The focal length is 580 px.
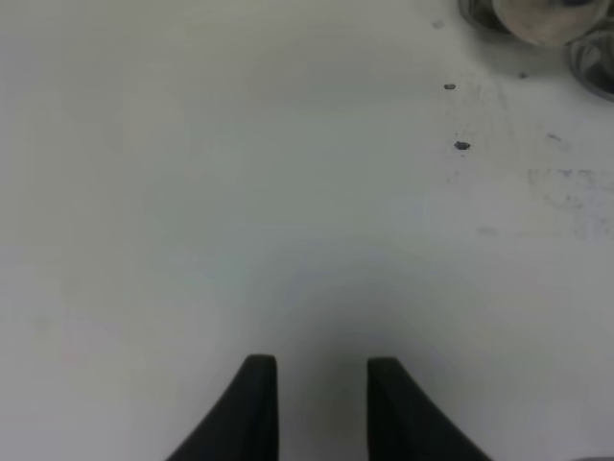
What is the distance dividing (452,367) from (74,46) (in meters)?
0.400

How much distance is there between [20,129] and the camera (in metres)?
0.447

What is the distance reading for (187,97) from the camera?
1.534 feet

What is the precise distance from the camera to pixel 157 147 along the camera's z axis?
1.441 feet

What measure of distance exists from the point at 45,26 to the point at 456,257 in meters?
0.401

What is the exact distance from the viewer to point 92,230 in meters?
0.398

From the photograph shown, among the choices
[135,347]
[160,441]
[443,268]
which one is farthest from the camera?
[443,268]

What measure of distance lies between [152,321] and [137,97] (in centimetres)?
19.7

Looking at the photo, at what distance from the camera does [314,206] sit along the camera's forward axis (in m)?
0.412

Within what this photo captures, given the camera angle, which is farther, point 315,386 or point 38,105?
point 38,105

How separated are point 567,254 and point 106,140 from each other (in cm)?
34.1

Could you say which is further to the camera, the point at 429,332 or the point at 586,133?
the point at 586,133

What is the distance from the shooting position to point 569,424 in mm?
333

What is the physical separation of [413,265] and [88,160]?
9.73 inches

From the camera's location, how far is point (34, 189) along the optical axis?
41.6 cm

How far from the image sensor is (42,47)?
19.54 inches

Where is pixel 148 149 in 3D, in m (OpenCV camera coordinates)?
(-0.123, -0.064, 0.438)

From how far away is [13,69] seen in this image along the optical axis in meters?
0.482

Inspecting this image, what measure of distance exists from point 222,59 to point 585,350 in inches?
13.86

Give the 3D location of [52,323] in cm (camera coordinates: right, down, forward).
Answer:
(-16.1, 5.5, 36.3)

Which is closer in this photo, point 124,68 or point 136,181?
point 136,181

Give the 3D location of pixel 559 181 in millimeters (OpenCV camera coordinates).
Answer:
(180, -39, 427)

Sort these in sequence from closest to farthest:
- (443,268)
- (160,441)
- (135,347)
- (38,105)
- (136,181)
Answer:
(160,441) < (135,347) < (443,268) < (136,181) < (38,105)
